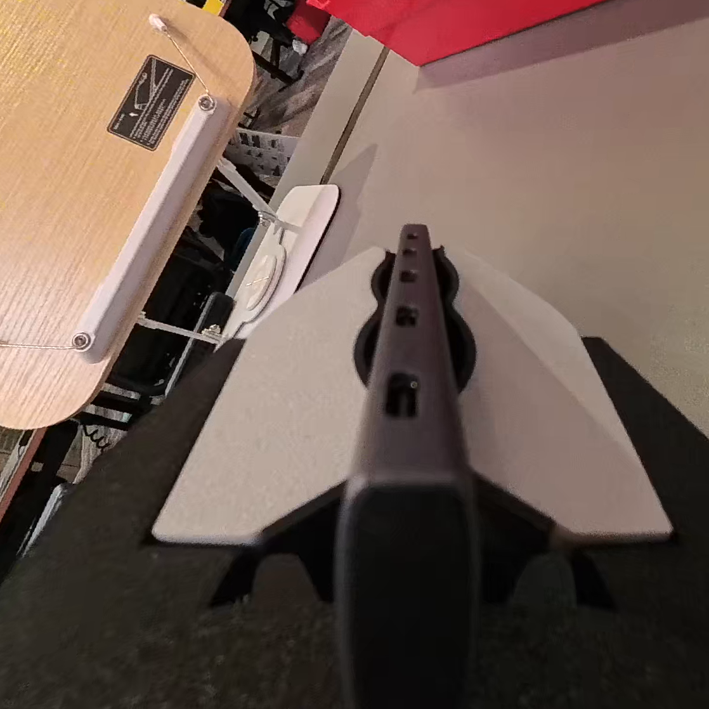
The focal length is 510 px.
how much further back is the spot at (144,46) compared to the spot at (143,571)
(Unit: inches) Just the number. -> 13.0
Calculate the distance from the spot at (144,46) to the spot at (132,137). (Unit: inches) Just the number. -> 2.9
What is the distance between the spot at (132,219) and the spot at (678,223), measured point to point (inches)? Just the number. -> 14.4
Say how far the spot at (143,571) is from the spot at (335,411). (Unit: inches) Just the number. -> 1.2
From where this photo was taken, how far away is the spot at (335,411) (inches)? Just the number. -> 3.2
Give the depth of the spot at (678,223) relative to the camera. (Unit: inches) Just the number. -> 6.6
